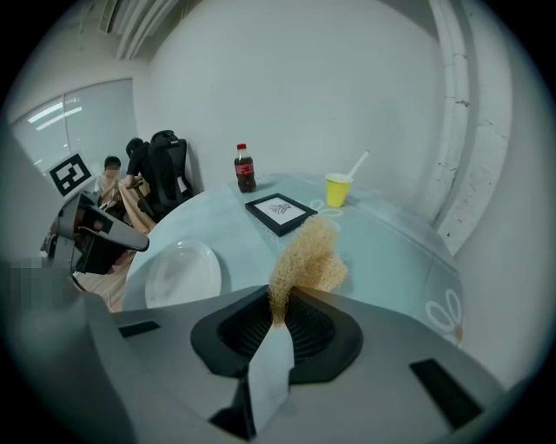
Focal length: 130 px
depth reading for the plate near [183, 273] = 17.6 cm
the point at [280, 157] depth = 79.8 cm
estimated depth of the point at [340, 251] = 21.4 cm
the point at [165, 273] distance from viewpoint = 17.1 cm
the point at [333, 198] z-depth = 33.1 cm
